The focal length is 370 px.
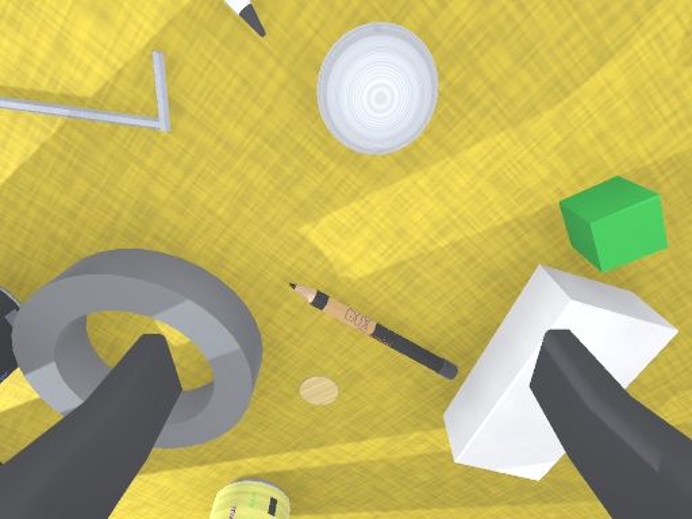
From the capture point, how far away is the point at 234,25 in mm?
133

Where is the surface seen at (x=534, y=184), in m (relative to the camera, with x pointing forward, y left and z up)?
(0.158, -0.080, 0.032)

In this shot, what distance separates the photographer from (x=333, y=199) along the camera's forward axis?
16.3 centimetres

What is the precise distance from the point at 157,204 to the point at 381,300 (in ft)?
0.37

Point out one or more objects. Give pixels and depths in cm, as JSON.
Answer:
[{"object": "hex key", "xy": [106, 115], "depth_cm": 14.5}, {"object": "box", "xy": [500, 377], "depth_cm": 18.0}, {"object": "cube", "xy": [614, 223], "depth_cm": 14.0}, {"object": "pencil", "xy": [376, 331], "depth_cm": 18.7}, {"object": "coin", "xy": [318, 389], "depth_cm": 21.6}, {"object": "ball", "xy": [377, 88], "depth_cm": 10.6}]

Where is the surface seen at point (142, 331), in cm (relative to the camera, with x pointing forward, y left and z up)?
(20.0, 10.9, -3.9)

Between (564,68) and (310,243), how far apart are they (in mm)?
121

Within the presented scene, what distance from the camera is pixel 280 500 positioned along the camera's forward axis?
0.26 meters

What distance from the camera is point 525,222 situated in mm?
166

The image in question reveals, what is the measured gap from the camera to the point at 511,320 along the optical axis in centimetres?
18.4

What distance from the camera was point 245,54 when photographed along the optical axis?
0.14m

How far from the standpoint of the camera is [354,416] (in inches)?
9.01

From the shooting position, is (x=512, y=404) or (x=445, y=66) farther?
(x=512, y=404)

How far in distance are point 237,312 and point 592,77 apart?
0.18 meters

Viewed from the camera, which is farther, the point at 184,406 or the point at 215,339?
the point at 184,406

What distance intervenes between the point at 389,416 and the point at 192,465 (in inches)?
5.57

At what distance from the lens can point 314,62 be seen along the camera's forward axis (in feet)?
0.45

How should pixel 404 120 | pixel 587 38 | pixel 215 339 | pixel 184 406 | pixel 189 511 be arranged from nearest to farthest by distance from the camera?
pixel 404 120
pixel 587 38
pixel 215 339
pixel 184 406
pixel 189 511
